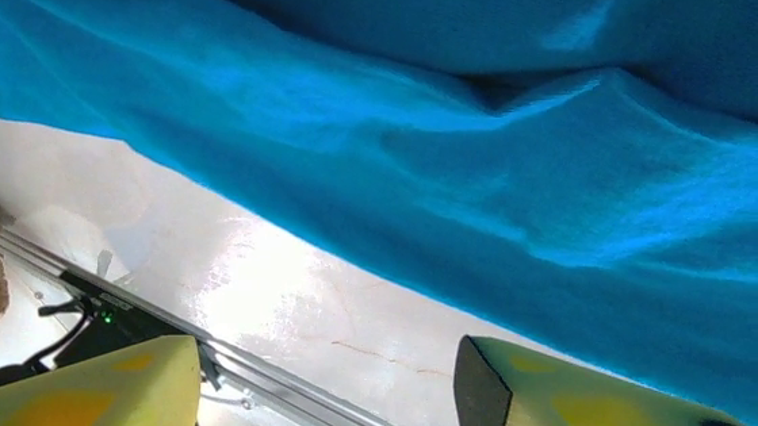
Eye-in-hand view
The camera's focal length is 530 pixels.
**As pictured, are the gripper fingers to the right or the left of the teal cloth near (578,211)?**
Left

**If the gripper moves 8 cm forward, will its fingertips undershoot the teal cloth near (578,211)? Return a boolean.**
False

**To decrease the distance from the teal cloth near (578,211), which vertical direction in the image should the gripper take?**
Up

